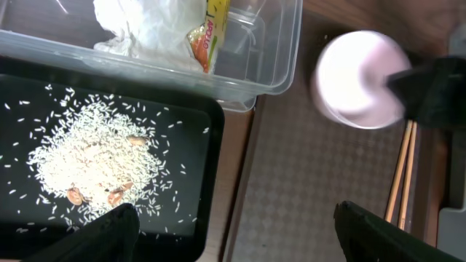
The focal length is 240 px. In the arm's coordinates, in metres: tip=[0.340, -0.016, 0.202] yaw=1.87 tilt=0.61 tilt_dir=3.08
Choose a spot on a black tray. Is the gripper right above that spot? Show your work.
Black tray: at (25, 76)
Spot straight below the gripper: (193, 176)
Offset right in the picture ≈ -0.192 m
Offset up in the picture ≈ 0.111 m
Picture right, in the arm's axes = (cos(yaw), sin(yaw)) = (cos(1.87), sin(1.87)) = (-0.295, 0.956)
Picture up, in the arm's axes = (-sin(yaw), cos(yaw)) = (-0.956, -0.295)
Move = offset right × picture right + offset up × picture up = -0.192 × (-0.295, 0.956) + 0.111 × (-0.956, -0.295) = (-0.049, -0.216) m
New position = tip + move = (0.340, -0.016) + (-0.049, -0.216) = (0.291, -0.232) m
Distance to move = √((-0.049)² + (-0.216)²) = 0.221 m
Lined up (within 0.02 m)? 0.221 ≥ 0.02, so no
